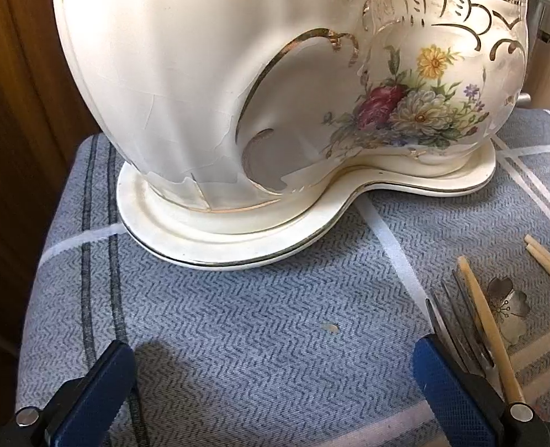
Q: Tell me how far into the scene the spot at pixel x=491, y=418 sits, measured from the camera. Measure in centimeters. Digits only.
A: 5.8
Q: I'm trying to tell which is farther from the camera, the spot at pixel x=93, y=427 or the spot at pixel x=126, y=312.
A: spot at pixel x=126, y=312
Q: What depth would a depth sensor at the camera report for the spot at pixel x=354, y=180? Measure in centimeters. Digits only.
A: 12.9
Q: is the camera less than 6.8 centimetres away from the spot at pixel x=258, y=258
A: No.
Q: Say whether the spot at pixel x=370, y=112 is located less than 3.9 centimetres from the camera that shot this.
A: No.
